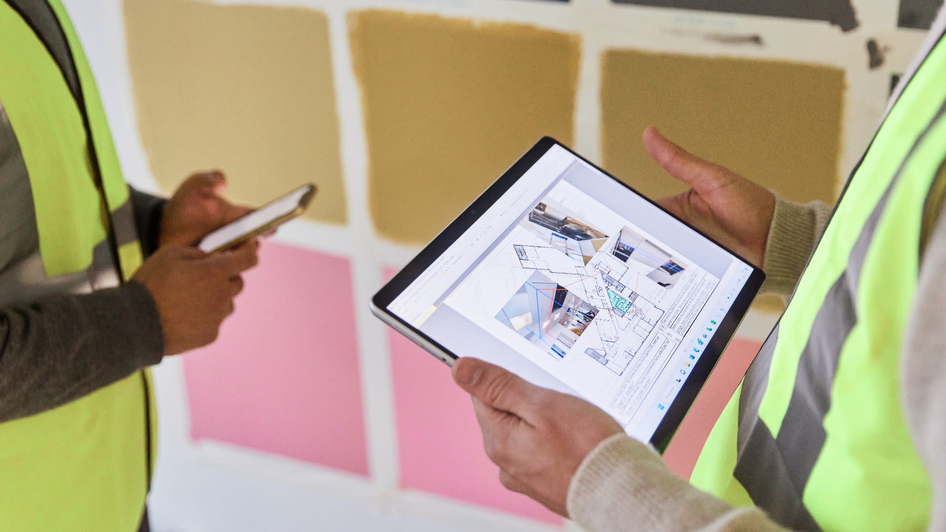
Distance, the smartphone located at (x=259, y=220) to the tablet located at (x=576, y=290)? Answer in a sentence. That's roughly 0.354 m.
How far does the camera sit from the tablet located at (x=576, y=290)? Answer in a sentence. I'd estimate 0.812 m.
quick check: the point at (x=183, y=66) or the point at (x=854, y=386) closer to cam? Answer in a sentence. Pretty sure it's the point at (x=854, y=386).
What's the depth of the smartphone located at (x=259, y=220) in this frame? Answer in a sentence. That's 0.993 m.
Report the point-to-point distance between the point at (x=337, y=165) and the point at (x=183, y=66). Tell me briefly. Just about 0.209 m.
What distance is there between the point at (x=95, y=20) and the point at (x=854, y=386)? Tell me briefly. Roughly 0.923 m in a straight line.
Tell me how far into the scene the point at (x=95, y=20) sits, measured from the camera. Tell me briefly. Maybe 1.139 m.
